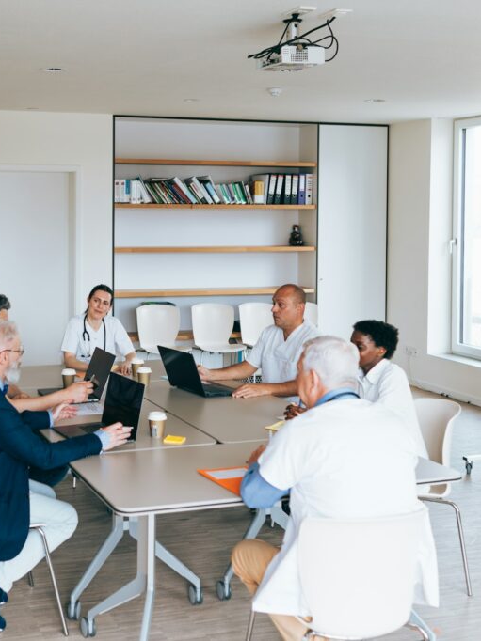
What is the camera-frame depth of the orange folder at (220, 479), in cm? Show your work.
Opposite edges: (197, 471), (241, 482)
True span across the view ~ 16.7 cm
Apparent span = sqrt((241 - 197)**2 + (482 - 471)**2) = 45 px
Focal length ~ 910 px
Distance = focal length * true span / apparent span = 910 * 16.7 / 45 = 337.7 cm
